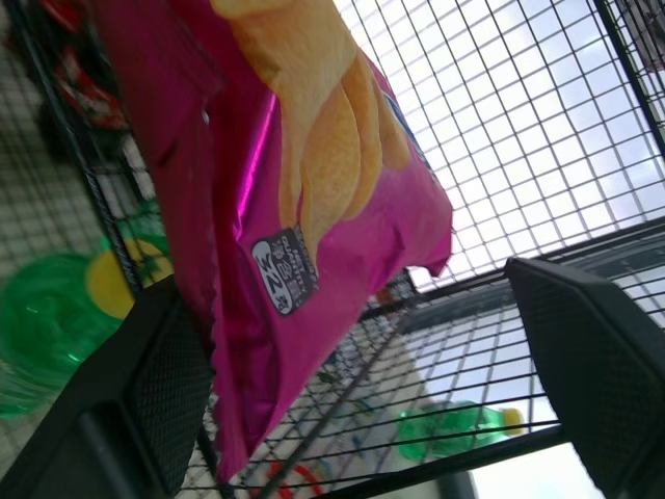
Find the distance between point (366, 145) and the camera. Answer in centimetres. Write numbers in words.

eleven centimetres

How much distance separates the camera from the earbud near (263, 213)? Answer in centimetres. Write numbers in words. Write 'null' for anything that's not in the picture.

null

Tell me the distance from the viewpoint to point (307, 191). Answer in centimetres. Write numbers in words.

nine centimetres

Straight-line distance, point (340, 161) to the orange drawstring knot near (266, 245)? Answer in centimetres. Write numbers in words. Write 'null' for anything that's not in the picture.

null

